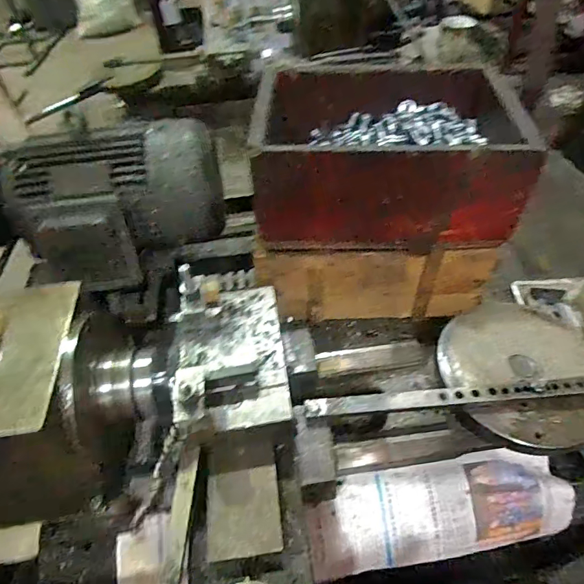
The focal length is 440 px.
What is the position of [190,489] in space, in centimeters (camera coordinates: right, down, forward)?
(-9.6, 18.6, 41.4)

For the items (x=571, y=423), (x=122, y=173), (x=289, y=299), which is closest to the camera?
(x=571, y=423)

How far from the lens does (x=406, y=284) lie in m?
0.666

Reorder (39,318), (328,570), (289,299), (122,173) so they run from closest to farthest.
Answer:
(39,318), (328,570), (122,173), (289,299)

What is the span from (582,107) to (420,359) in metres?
2.420

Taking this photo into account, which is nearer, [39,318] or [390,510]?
[39,318]

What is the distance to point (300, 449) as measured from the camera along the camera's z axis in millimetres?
466

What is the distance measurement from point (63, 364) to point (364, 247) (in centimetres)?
41.9

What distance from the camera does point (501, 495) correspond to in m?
0.521

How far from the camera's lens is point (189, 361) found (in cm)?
48.5

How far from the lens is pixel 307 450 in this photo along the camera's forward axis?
0.466 metres

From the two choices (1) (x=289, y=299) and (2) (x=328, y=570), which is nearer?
(2) (x=328, y=570)

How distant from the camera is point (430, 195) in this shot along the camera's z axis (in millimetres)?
556

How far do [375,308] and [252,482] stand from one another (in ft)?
1.235

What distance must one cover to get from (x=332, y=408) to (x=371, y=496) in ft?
0.458

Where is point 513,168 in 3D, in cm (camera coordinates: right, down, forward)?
(26.3, -14.7, 52.3)

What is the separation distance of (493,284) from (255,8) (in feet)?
7.727

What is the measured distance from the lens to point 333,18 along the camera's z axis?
1.122 m

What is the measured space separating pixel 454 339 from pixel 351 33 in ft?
3.104

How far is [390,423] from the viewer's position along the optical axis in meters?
0.523

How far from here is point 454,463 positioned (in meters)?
0.547

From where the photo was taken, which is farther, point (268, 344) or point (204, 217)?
point (204, 217)

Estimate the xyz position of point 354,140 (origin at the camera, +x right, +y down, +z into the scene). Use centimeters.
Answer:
(9.3, -22.6, 65.7)
